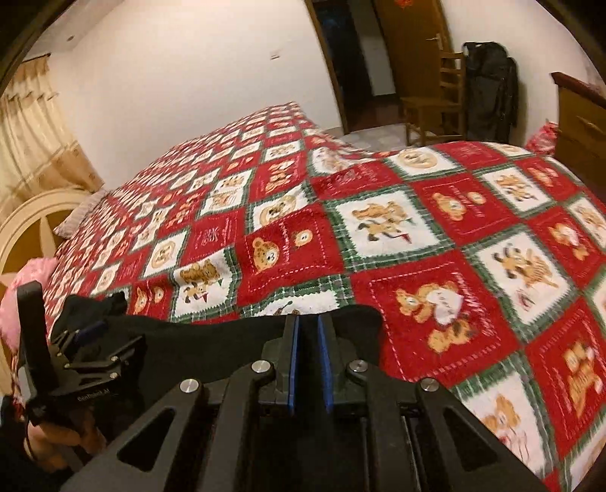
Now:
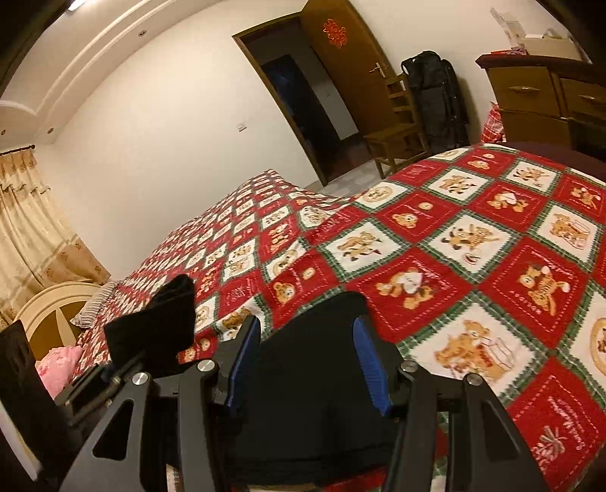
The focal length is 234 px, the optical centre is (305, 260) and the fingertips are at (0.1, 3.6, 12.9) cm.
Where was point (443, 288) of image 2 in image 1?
[485, 333]
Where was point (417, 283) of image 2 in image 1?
[454, 311]
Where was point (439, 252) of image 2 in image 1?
[489, 273]
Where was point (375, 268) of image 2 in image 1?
[400, 264]
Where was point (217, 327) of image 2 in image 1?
[174, 277]
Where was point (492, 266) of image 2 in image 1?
[545, 323]
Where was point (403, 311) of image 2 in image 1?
[426, 351]
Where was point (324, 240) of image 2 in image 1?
[336, 196]
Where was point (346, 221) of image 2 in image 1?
[371, 179]
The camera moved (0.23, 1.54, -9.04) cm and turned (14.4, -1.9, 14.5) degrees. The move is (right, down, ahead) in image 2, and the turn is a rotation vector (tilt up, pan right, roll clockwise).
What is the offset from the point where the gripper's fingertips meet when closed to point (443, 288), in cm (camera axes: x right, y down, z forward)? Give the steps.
Match in image 1: (485, 333)
Lens distortion: too large to triangulate
Depth by eye: about 18.4 cm
Right of the camera: about 12.5 cm
Down from the camera: about 2.5 cm
Offset = (right, down, depth) - fingertips = (12.5, 2.5, 18.4) - (0.1, 3.6, 12.9) = (12.4, -1.1, 5.5) cm
Between the fingers? no
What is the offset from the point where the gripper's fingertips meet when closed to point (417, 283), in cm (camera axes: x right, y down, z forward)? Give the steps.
Match in image 1: (454, 311)
Lens distortion: too large to triangulate
Depth by eye: about 20.5 cm
Right of the camera: about 10.8 cm
Down from the camera: about 2.2 cm
Offset = (right, down, depth) - fingertips = (10.8, 2.2, 20.5) - (0.1, 3.6, 12.9) = (10.7, -1.4, 7.6) cm
Between the fingers? no
